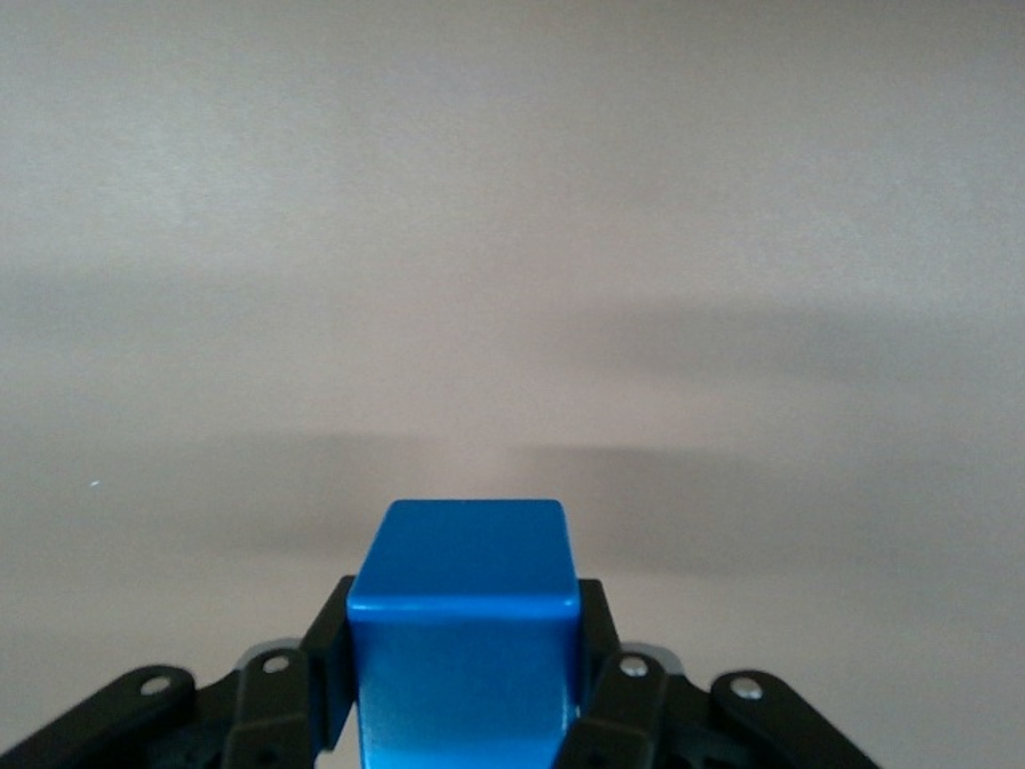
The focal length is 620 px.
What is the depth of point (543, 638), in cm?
13.6
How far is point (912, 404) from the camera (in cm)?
27.6
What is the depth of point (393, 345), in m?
0.270
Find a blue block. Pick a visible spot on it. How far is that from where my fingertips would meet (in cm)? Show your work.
Where the fingertips would meet: at (475, 612), depth ≈ 16.4 cm
Blue block: at (465, 596), depth ≈ 13.5 cm
Forward = object depth − fingertip depth = 13.5 − 16.4 = -2.9 cm
Right of the fingertips ≈ 0.0 cm
Down from the fingertips ≈ -1.4 cm
Total distance = √(forward² + right² + down²) = √((-2.9)² + 0.0² + (-1.4)²) = 3.2 cm
